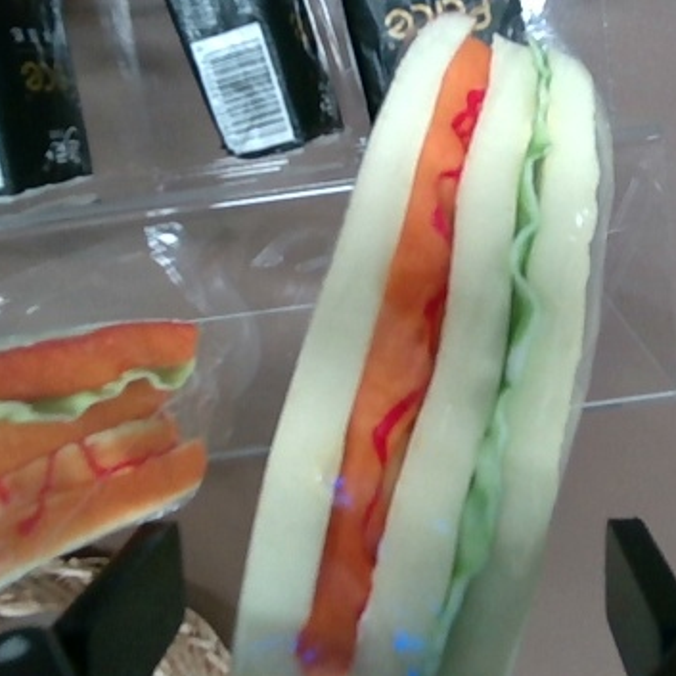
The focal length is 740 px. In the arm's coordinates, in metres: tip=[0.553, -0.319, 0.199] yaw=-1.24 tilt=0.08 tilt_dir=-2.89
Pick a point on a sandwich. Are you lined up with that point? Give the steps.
Sandwich: pixel (439, 389)
Where the gripper would land: (400, 528)
Gap right in the picture ≈ 0.009 m
Gap up in the picture ≈ 0.036 m
Picture right, in the arm's axes = (cos(yaw), sin(yaw)) = (cos(-1.24), sin(-1.24)) = (0.325, -0.946)
Picture up, in the arm's axes = (-sin(yaw), cos(yaw)) = (0.946, 0.325)
Move = gap right × picture right + gap up × picture up = 0.009 × (0.325, -0.946) + 0.036 × (0.946, 0.325) = (0.037, 0.003) m
New position = tip + move = (0.553, -0.319) + (0.037, 0.003) = (0.590, -0.316) m
Length of the move = √(0.037² + 0.003²) = 0.037 m
Lined up (within 0.02 m)? 0.037 ≥ 0.02, so no
